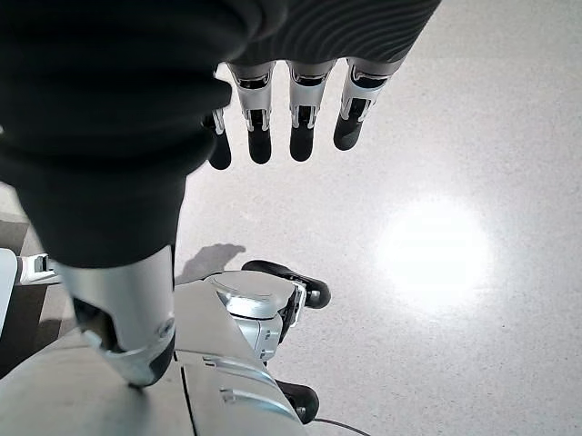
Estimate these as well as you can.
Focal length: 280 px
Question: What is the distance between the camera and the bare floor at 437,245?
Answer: 24.0 inches

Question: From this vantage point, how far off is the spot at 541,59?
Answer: 26.0 inches

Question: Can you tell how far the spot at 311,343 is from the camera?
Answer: 24.5 inches

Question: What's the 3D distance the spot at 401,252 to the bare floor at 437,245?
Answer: 3.0 inches

